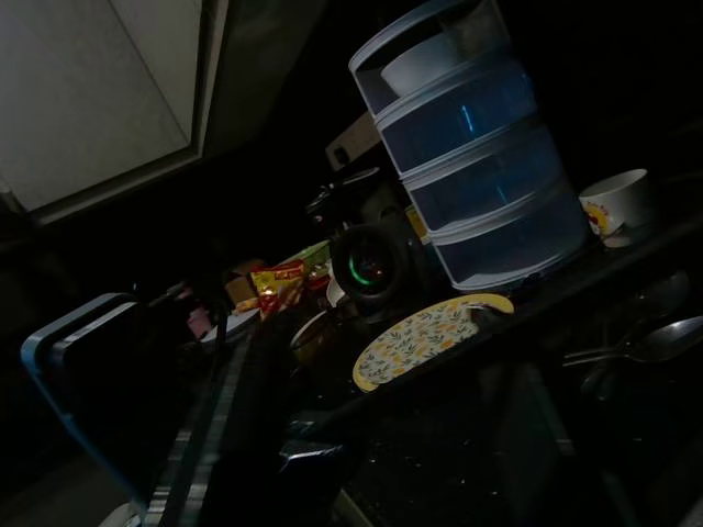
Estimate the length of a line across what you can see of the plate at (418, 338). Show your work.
Real size ≈ 20.6 cm
Edge pixels: (353, 374), (498, 295)
Size in pixels = √((498 - 353)² + (374 - 295)²) = 165 px
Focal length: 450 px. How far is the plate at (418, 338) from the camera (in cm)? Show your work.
Distance = focal length · real size / size in pixels = 450 · 20.6 / 165 = 56.2 cm
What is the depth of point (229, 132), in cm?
115.1
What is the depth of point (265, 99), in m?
1.043
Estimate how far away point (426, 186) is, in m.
0.616
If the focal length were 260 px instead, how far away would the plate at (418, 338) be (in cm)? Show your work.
Distance = focal length · real size / size in pixels = 260 · 20.6 / 165 = 32.5 cm
